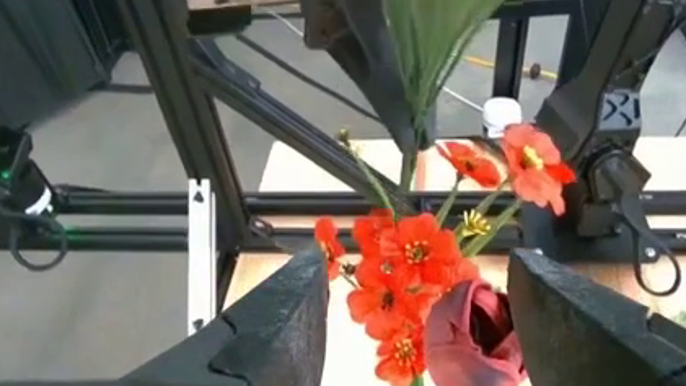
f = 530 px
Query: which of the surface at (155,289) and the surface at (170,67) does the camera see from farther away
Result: It's the surface at (155,289).
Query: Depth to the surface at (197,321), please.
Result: 0.506 m from the camera.
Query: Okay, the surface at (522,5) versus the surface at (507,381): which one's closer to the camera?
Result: The surface at (507,381) sits closer.
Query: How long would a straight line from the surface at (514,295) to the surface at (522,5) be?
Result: Approximately 0.838 m.
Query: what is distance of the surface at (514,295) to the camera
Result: It's 0.100 m away.
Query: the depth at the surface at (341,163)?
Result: 0.474 m, roughly.
